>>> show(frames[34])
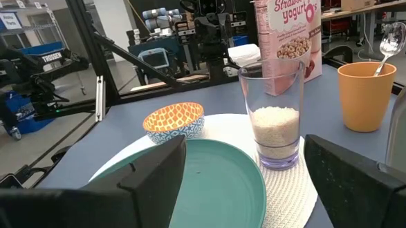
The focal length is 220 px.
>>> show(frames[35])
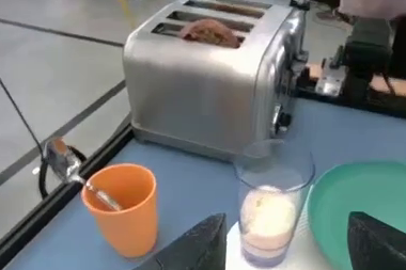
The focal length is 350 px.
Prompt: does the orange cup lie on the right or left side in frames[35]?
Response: Left

